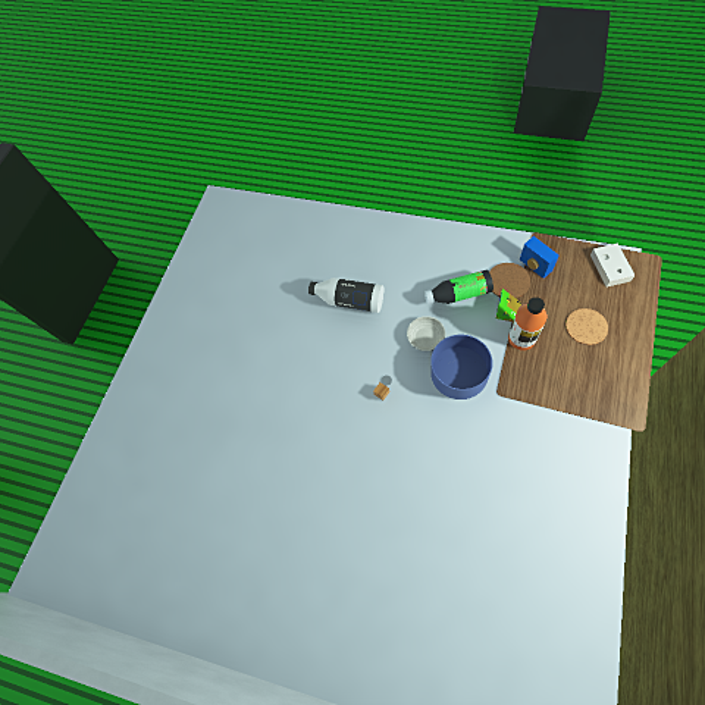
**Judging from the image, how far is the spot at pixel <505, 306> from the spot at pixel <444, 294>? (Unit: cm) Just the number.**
13

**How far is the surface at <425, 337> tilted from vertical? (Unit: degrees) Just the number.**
89

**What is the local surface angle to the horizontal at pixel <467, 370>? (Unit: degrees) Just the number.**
0

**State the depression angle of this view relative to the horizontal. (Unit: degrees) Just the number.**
64

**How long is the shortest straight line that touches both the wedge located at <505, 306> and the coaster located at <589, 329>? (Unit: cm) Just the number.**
10

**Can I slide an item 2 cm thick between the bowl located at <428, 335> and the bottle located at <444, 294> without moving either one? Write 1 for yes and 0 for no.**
1

